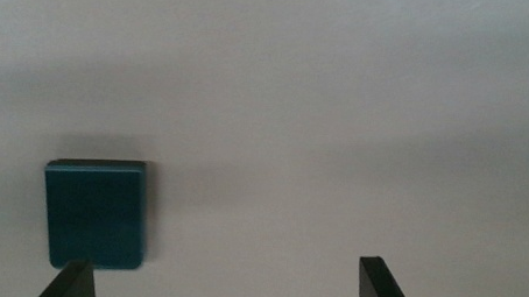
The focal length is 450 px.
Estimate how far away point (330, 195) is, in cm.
35.5
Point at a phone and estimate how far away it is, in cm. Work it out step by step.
Position in the image: (96, 212)
Edge pixels: (96, 160), (96, 268)
Apparent size = 268 - 160 = 108 px
Real size ≈ 8.5 cm
Distance from the camera = focal length · real size / apparent size = 450 · 8.5 / 108 = 35.4 cm
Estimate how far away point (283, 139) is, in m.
0.346
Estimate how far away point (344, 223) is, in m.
0.360
